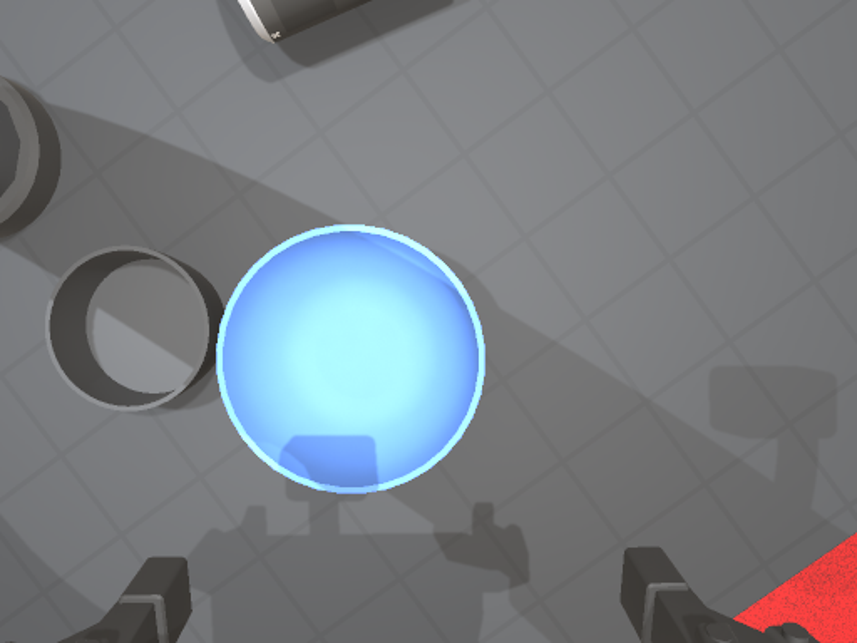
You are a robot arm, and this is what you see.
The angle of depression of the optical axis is 88 deg.
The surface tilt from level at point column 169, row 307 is 0 deg.
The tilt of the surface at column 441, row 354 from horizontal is 42 deg.
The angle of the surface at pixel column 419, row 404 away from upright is 50 deg.
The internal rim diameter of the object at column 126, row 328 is 8 cm.
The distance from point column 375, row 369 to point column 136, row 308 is 13 cm.
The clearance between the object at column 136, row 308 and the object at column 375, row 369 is 1 cm.
